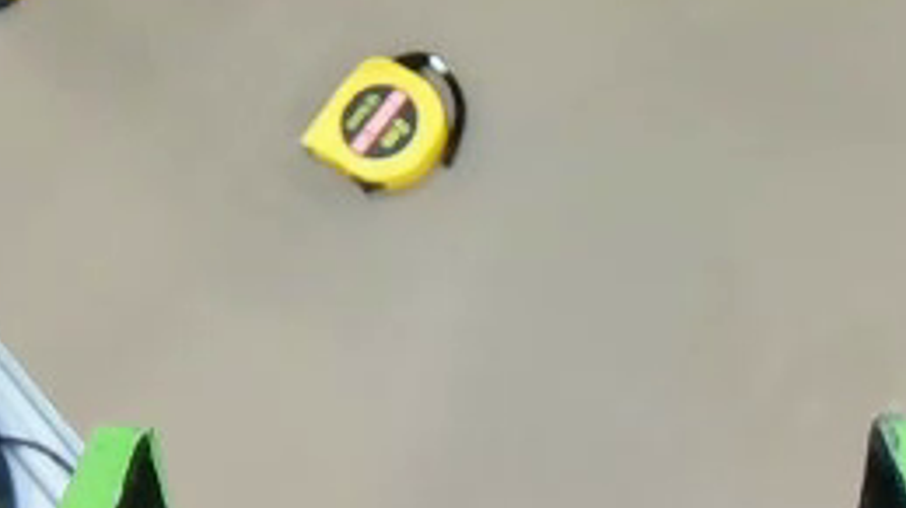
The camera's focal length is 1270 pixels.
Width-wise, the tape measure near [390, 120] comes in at 7 cm.
